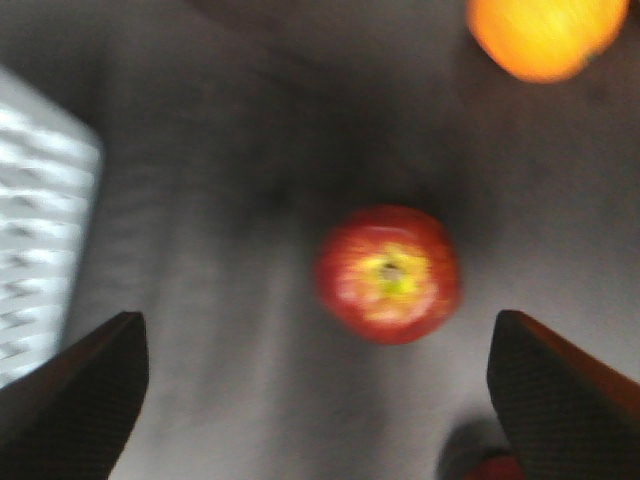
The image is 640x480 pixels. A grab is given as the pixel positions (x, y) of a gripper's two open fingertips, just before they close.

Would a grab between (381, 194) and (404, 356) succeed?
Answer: Yes

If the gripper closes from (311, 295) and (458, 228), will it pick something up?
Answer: Yes

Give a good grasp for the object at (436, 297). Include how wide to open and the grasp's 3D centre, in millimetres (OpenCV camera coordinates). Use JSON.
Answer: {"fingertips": [[303, 287], [476, 260]], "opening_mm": 86, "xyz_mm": [33, 24, 248]}

